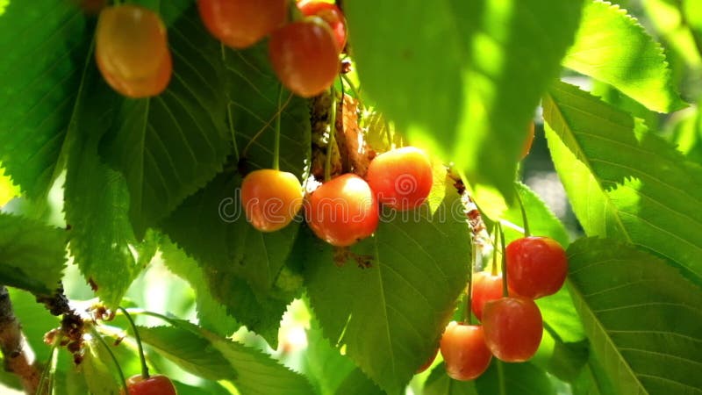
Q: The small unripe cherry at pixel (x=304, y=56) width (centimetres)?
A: 1.9 cm.
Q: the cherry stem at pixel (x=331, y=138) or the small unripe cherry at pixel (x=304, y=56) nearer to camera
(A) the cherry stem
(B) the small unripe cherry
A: B
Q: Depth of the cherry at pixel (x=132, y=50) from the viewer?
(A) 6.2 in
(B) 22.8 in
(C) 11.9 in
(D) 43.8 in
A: C
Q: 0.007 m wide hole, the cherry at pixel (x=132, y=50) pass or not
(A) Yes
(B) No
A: B
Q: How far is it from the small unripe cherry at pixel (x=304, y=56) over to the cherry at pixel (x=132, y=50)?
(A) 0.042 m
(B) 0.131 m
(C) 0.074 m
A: A
